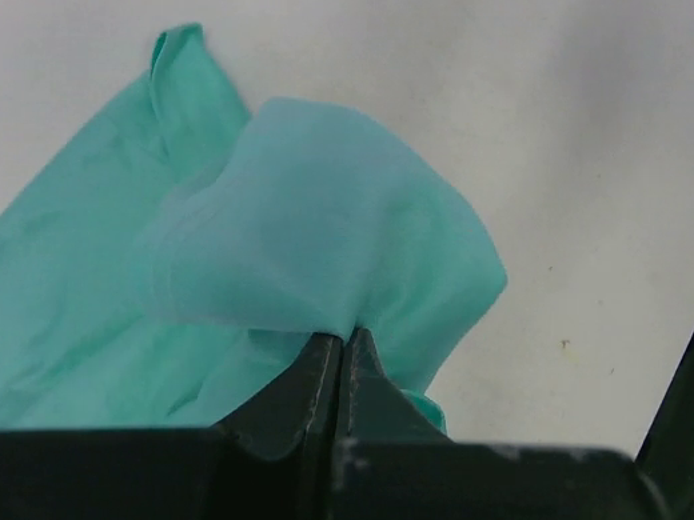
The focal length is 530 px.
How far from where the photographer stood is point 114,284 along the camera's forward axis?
0.343 m

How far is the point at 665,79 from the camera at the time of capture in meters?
0.434

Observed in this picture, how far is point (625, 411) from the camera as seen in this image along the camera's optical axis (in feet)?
1.369

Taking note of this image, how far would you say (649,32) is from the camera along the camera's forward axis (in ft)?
1.419

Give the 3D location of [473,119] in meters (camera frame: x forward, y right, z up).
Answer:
(0.399, 0.096, 0.107)

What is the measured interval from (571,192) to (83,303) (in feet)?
1.199

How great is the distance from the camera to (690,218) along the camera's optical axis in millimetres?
436

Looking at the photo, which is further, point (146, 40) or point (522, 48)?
point (522, 48)

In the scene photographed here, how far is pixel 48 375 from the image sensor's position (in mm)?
333

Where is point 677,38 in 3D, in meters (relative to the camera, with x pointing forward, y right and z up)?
(0.438, 0.281, 0.188)

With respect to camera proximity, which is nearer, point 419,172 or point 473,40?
point 419,172

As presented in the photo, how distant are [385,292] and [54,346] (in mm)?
267

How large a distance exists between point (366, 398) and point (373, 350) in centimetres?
3.1

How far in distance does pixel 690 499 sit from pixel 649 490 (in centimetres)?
51.9

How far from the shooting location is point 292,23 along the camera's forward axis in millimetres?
373

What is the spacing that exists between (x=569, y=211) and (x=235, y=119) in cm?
26.3

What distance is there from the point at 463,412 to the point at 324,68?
10.70 inches

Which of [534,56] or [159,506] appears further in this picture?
[534,56]

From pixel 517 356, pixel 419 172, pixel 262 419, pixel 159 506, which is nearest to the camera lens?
pixel 159 506

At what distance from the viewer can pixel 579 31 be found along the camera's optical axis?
0.419 metres

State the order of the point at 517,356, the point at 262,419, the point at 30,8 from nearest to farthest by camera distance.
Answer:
1. the point at 262,419
2. the point at 30,8
3. the point at 517,356

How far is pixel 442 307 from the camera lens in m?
0.168

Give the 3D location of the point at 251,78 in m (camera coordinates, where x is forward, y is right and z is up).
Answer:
(0.366, -0.065, 0.125)
